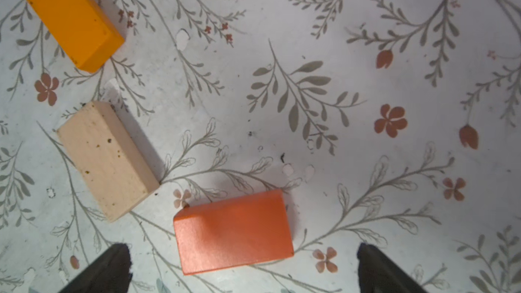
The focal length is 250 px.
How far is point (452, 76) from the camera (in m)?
0.131
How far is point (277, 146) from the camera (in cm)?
14.1
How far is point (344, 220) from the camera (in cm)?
13.6
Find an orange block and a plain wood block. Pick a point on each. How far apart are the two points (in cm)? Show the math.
Orange block: at (233, 232), depth ≈ 12.9 cm
Plain wood block: at (97, 140), depth ≈ 13.8 cm
Offset across the image ≈ 8.7 cm
Depth offset = 13.8 - 12.9 = 0.9 cm
Distance = √(offset across the image² + depth offset²) = √(8.7² + 0.9²) = 8.7 cm
